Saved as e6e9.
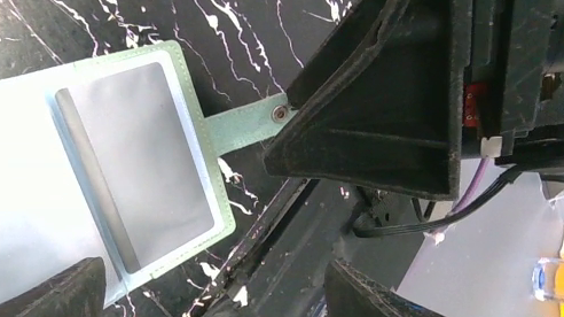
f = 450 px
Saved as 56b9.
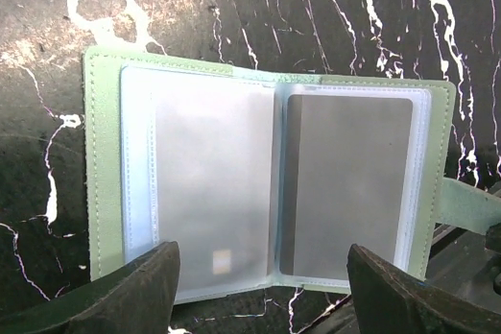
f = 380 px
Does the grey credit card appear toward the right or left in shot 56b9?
Right.
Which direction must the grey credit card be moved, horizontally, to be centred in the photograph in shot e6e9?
Right.
